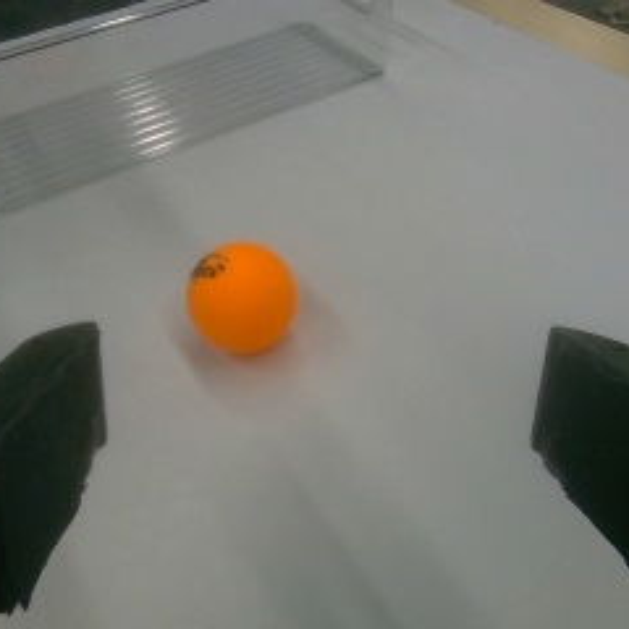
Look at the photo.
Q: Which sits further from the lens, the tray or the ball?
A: My answer is the tray.
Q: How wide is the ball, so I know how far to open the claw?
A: About 0.04 meters.
